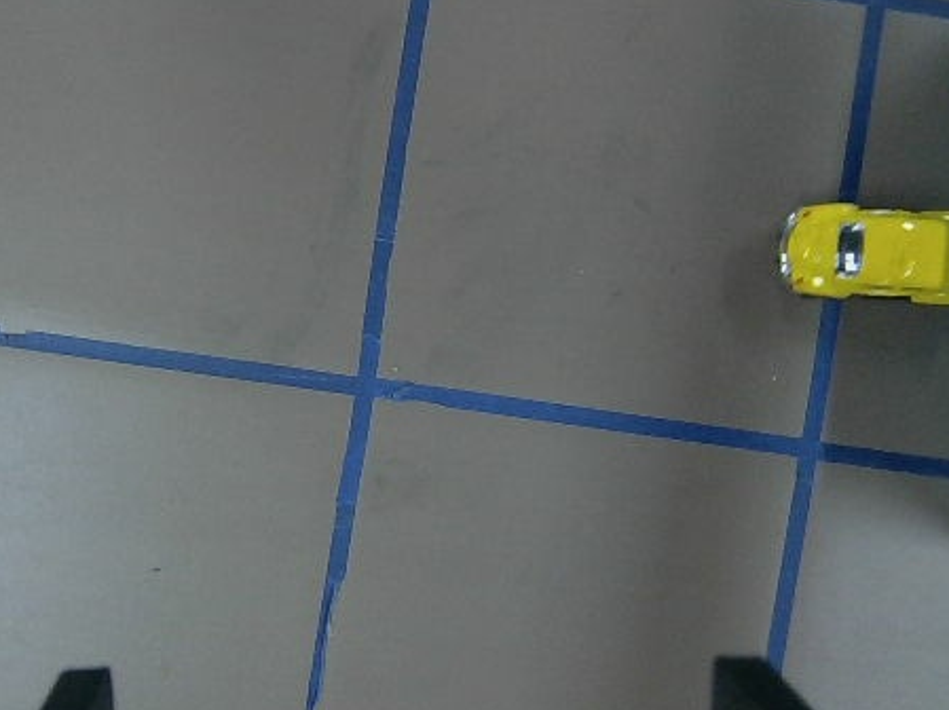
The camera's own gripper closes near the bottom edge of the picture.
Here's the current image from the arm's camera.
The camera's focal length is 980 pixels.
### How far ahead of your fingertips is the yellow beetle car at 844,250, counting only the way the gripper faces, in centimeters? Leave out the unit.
33

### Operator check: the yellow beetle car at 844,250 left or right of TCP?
right

